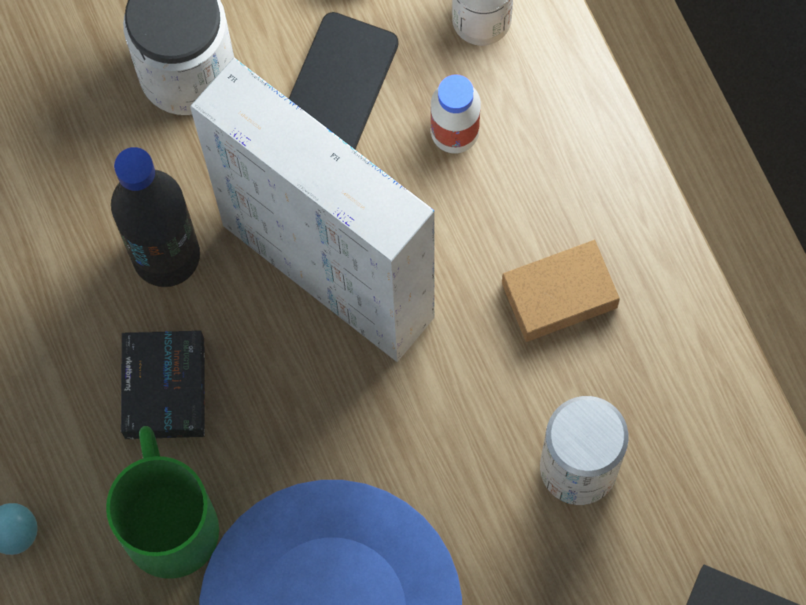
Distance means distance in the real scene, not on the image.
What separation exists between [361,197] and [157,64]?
1.017 ft

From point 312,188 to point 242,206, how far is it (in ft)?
0.630

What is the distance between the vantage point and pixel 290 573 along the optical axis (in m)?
1.982

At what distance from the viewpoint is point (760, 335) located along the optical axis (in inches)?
105.80

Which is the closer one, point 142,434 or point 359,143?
point 142,434

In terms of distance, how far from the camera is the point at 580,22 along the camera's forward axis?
6.959ft

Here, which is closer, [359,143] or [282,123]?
[282,123]

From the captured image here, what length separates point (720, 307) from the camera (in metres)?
2.045

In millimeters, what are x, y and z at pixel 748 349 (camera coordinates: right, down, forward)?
(297, 40, 2035)

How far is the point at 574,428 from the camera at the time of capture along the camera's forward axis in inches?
74.50

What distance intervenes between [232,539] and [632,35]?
1045mm

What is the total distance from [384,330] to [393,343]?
2.0cm

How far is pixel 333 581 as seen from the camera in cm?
197.9

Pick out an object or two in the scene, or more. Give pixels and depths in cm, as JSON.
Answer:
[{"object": "phone", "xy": [344, 74], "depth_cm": 210.1}]

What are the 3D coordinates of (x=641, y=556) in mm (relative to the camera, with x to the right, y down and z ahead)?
(199, 213, 1986)

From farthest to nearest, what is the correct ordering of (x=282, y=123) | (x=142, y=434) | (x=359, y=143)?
(x=359, y=143) > (x=142, y=434) > (x=282, y=123)

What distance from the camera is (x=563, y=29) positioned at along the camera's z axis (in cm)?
211.9

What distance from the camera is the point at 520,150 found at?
208.8cm
